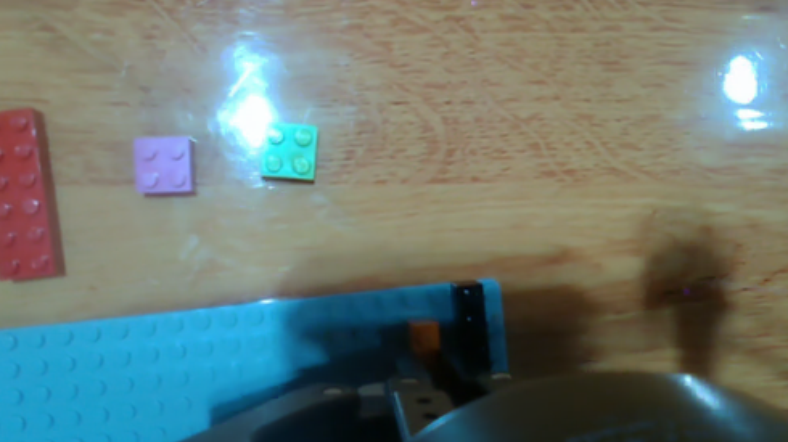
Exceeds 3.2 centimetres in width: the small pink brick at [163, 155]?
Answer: nope
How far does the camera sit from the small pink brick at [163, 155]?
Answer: Somewhere near 21.3 centimetres.
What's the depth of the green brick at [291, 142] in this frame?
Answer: Its depth is about 21.5 centimetres.
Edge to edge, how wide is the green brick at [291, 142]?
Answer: 1.5 centimetres or so.
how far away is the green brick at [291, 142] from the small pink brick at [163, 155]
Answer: My estimate is 3.8 centimetres.
